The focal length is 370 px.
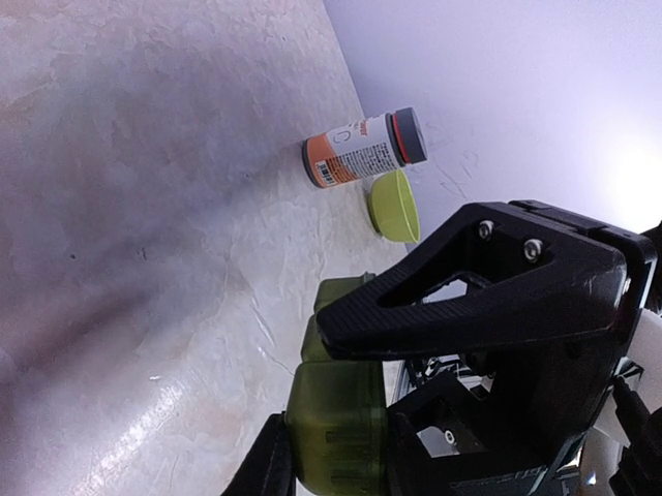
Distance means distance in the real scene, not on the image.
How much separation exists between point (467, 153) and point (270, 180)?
52.2 centimetres

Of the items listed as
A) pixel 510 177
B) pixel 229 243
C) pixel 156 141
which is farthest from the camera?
pixel 510 177

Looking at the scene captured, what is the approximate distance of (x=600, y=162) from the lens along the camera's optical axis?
584 mm

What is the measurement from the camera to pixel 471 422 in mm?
122

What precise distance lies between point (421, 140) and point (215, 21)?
7.98 inches

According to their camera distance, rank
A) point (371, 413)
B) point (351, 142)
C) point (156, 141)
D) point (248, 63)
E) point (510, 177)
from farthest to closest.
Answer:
point (510, 177)
point (351, 142)
point (248, 63)
point (156, 141)
point (371, 413)

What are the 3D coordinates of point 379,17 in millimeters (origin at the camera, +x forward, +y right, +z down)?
(609, 91, -450)

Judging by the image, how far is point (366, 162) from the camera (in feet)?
1.039

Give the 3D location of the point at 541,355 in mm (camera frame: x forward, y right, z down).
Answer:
(111, 74, 38)

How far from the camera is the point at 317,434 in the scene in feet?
0.252

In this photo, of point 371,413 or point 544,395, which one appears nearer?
point 371,413

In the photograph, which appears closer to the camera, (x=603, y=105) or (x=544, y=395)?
(x=544, y=395)

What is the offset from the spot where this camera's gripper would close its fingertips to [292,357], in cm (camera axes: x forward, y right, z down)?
(15.2, -2.9, 2.5)

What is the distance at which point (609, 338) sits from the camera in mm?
92

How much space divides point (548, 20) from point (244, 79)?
0.620 meters

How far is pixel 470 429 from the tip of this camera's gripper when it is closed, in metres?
0.059

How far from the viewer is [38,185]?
0.342 ft

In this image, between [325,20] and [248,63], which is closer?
[248,63]

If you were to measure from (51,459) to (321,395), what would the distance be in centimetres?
10.0

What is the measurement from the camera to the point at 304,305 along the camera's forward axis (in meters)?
0.280

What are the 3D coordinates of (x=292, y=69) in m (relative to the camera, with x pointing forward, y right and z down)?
(0.355, -0.042, -0.190)

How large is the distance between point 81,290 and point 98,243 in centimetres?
2.2

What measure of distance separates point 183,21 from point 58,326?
0.203 m

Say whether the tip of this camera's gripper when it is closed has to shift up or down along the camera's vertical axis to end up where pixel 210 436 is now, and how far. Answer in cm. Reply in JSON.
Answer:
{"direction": "down", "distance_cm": 4.2}

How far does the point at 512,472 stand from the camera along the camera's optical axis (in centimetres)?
9.8

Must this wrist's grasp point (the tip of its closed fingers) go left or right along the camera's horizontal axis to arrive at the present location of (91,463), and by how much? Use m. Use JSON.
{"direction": "left", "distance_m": 0.090}

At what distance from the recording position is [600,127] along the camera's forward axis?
55.8 centimetres
